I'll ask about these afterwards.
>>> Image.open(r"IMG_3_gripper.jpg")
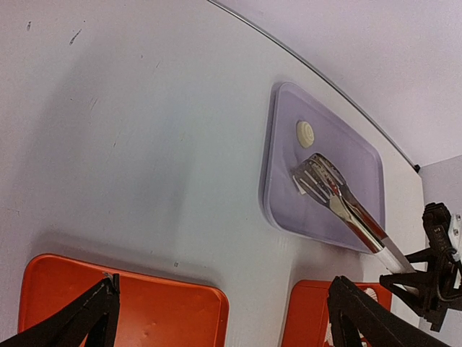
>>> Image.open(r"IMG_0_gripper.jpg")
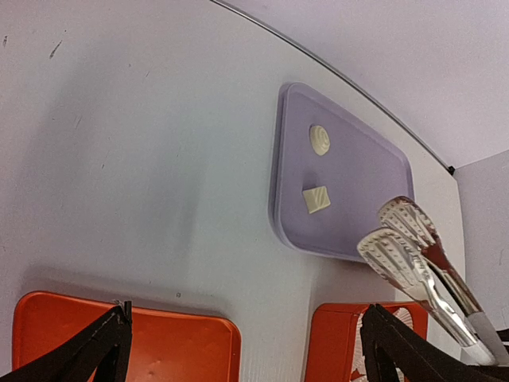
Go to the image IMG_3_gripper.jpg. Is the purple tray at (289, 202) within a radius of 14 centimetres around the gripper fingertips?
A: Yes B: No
B
